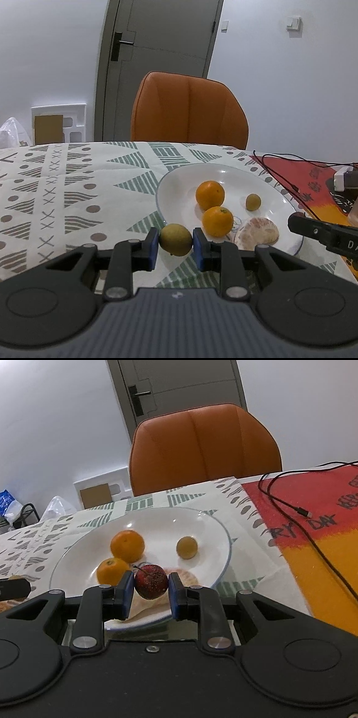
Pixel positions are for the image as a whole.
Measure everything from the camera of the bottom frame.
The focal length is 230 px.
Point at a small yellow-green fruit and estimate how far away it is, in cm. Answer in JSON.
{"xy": [186, 546], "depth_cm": 25.8}
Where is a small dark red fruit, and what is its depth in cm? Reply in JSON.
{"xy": [150, 581], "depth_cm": 12.7}
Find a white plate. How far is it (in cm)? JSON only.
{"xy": [210, 531], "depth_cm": 25.8}
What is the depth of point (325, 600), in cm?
16.1
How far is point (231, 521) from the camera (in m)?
0.305
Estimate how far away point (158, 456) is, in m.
0.660
